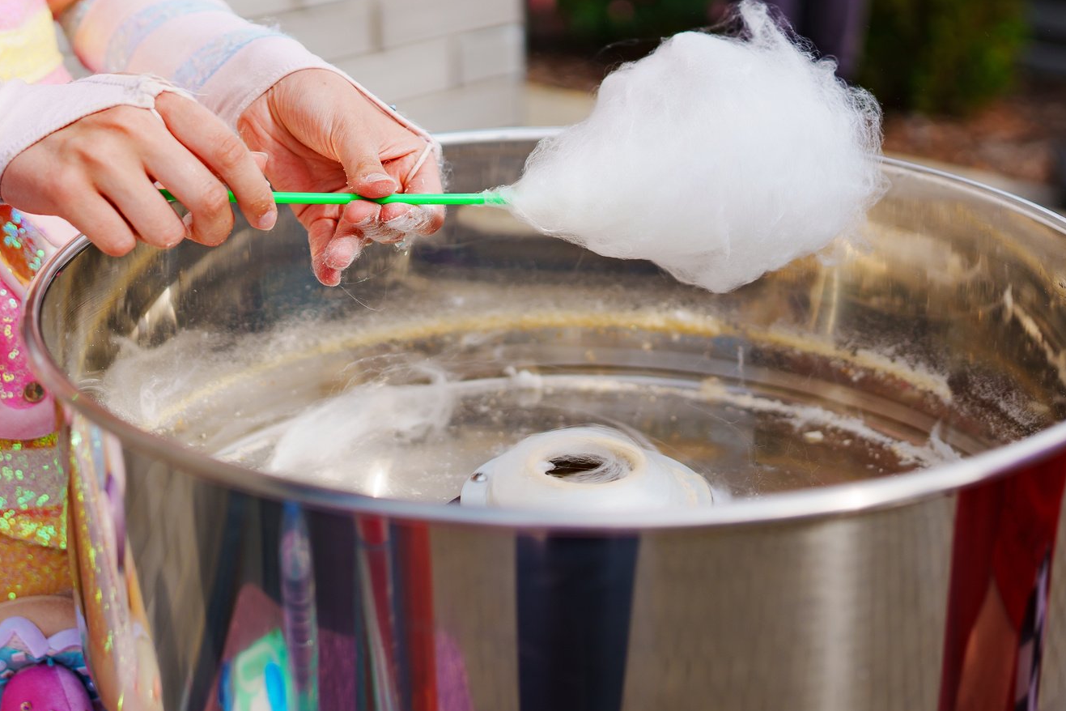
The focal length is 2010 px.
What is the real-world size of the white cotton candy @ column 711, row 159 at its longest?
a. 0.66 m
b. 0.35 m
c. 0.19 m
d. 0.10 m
c.
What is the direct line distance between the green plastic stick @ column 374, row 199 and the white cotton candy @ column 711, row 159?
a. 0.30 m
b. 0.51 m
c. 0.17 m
c.
